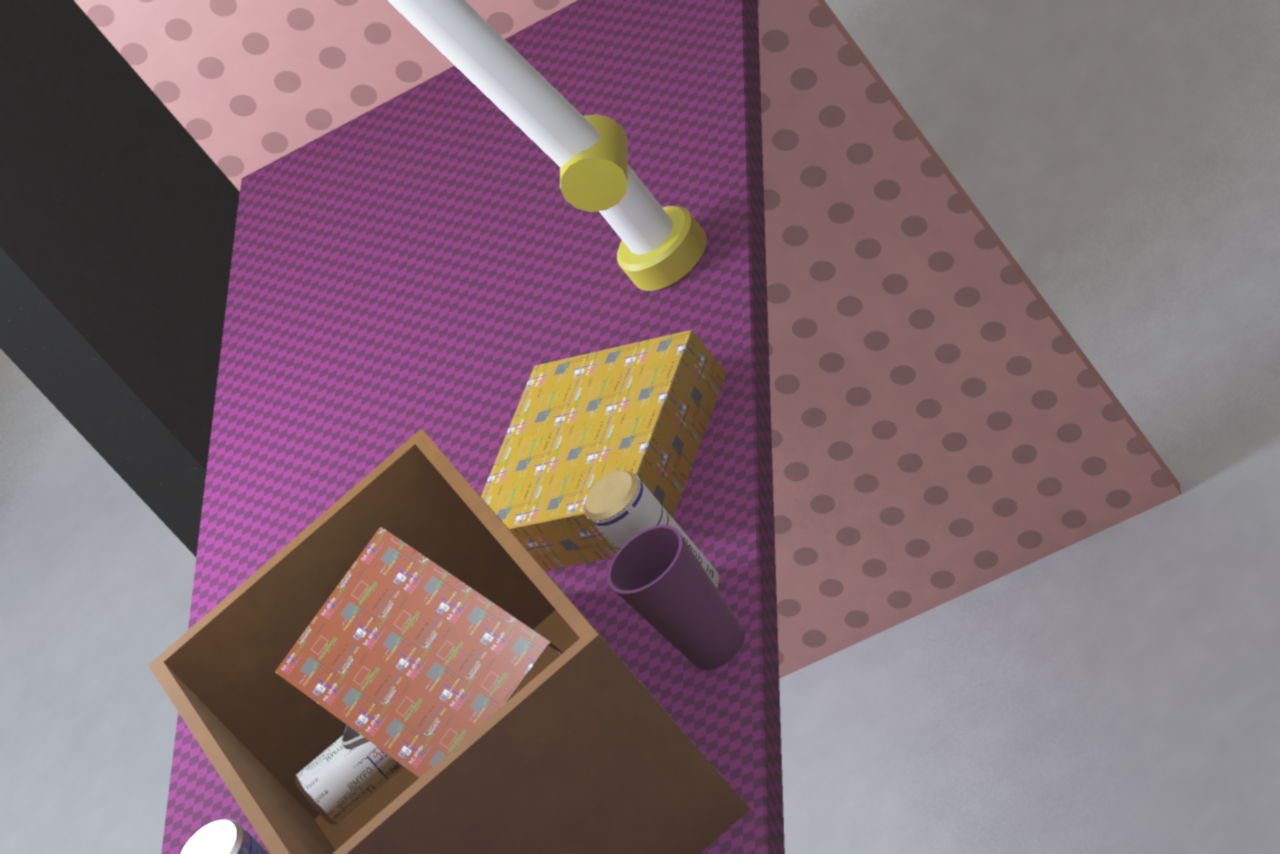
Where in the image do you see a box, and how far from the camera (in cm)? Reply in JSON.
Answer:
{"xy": [599, 437], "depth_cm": 383.5}

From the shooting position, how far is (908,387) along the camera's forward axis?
15.833 ft

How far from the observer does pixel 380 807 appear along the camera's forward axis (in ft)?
12.291

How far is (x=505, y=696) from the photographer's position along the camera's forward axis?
344.1 cm

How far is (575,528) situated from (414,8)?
1.571 feet

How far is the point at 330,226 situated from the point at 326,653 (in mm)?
1003

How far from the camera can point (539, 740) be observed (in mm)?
3372

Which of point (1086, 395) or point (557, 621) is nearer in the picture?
point (557, 621)

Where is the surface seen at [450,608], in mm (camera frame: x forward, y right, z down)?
(3505, -150, 143)

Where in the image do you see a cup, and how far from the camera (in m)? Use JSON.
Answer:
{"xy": [676, 596], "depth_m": 3.563}

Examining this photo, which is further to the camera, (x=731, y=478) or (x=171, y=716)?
(x=171, y=716)

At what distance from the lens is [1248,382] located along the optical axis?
4991 mm

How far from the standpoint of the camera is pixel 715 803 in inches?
136.16

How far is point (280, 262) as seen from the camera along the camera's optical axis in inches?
176.33

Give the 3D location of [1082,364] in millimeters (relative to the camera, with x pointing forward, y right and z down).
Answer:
(4805, 479, -68)

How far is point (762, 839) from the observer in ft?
11.290

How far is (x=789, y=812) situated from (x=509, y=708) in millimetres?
1614

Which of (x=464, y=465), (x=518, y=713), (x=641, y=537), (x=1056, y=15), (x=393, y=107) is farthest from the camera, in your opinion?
(x=1056, y=15)

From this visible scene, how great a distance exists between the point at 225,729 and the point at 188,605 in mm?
2241
